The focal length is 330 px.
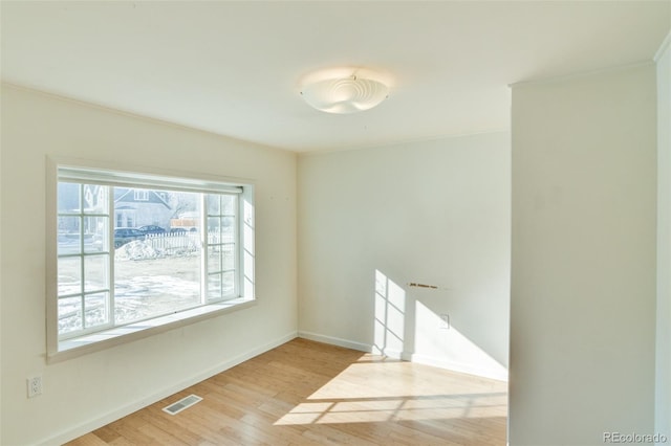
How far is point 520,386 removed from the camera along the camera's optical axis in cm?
198

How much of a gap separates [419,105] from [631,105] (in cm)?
118

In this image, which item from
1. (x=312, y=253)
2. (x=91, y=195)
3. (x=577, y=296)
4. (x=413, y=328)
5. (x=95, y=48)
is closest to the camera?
(x=95, y=48)

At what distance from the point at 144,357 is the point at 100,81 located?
6.86 ft

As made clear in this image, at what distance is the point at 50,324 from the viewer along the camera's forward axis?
2.16 m

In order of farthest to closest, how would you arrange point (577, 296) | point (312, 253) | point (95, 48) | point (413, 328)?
point (312, 253) → point (413, 328) → point (577, 296) → point (95, 48)

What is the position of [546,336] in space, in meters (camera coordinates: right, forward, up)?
(1.23, 1.93, -0.66)

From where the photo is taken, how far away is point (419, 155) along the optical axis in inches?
137

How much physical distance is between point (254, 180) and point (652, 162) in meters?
3.21

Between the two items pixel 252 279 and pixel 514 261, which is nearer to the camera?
pixel 514 261

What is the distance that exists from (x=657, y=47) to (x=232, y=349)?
3.88 meters

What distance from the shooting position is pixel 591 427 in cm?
182

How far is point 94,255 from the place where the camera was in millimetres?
2547

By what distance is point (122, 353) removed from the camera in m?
2.56

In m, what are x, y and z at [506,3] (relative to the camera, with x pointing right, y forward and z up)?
(0.65, 1.25, 0.83)

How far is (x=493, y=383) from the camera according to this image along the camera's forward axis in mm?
3062

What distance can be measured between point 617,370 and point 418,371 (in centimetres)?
183

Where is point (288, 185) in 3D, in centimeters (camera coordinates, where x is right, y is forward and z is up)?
(-59, 420, 47)

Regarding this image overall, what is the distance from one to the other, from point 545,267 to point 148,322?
303 cm

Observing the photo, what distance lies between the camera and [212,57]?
1662 millimetres

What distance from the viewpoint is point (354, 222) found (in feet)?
12.9

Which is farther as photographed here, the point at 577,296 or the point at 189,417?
the point at 189,417

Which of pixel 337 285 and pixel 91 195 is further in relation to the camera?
pixel 337 285
